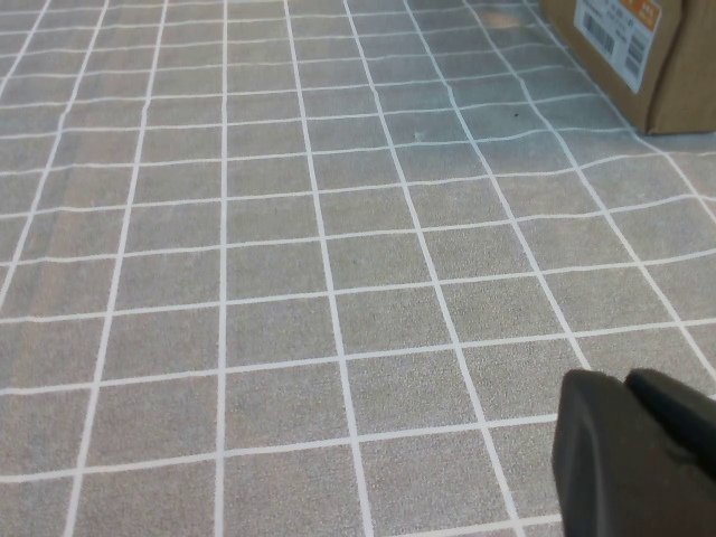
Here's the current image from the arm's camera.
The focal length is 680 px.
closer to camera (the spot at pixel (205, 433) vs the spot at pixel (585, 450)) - The spot at pixel (585, 450)
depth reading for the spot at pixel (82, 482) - 23.5 centimeters
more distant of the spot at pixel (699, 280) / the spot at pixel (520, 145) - The spot at pixel (520, 145)
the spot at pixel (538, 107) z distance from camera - 42.3 centimeters
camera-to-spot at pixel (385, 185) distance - 36.4 centimeters
